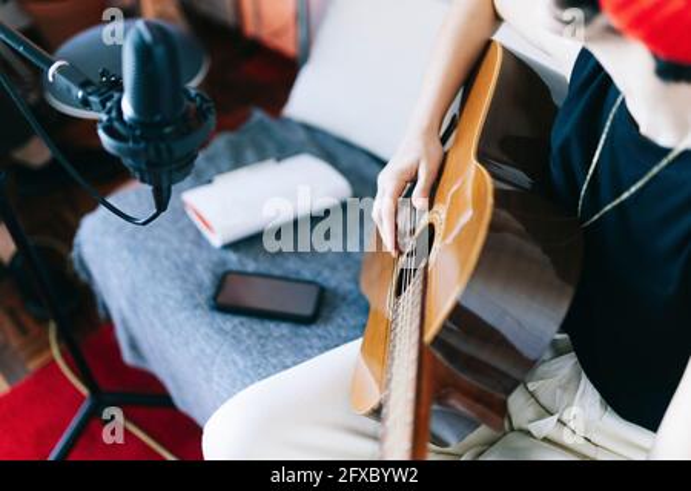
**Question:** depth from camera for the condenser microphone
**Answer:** 1.049 m

